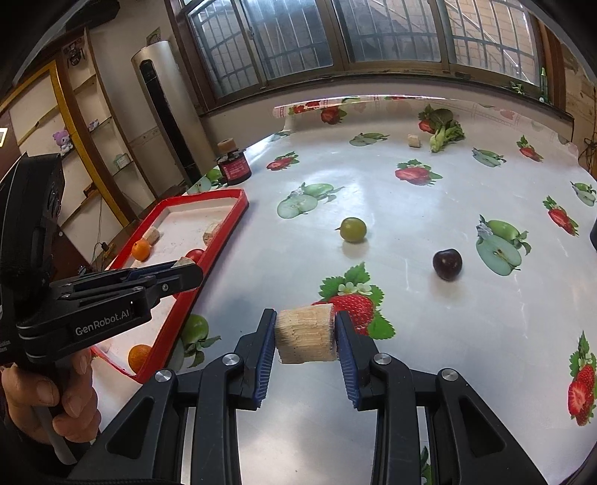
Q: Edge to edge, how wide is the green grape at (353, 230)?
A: 2.8 cm, roughly.
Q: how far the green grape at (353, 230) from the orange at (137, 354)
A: Somewhere around 25.1 cm.
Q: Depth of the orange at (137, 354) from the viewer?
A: It's roughly 16.4 cm from the lens.
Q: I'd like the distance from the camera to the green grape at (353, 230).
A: Depth: 22.8 cm.
